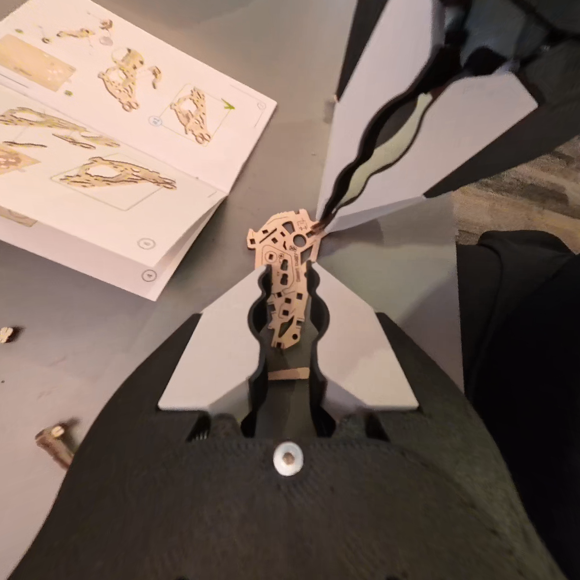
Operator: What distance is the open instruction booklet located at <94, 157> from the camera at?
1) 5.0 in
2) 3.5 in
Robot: 1) 5.0 in
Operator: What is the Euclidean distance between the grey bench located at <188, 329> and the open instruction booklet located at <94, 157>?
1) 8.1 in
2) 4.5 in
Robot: 2) 4.5 in
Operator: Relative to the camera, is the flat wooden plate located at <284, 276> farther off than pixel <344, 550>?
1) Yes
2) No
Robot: 1) Yes
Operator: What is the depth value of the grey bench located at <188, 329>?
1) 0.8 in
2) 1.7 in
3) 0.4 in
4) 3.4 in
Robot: 4) 3.4 in
